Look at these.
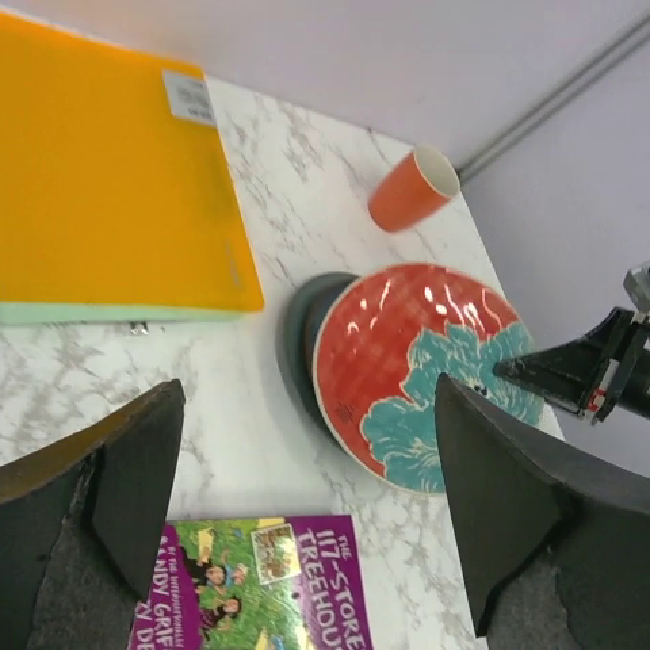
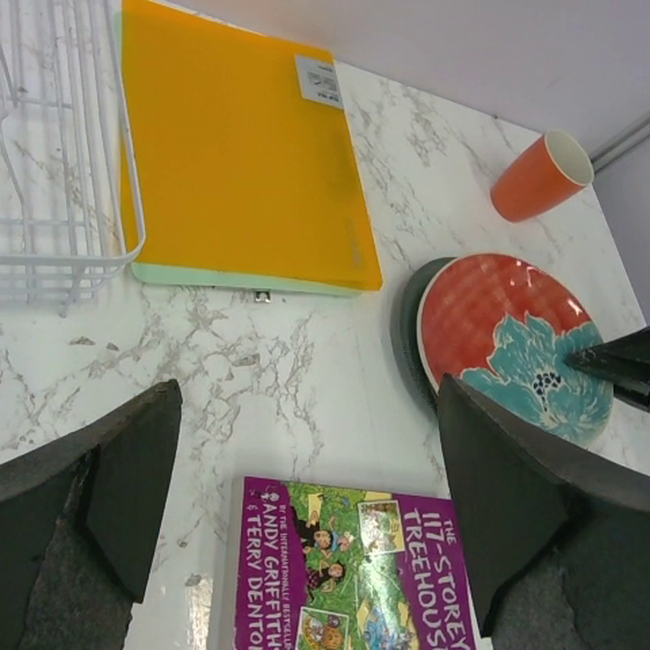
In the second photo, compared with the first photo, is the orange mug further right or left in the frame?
Right.
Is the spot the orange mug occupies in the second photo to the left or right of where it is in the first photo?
Right.
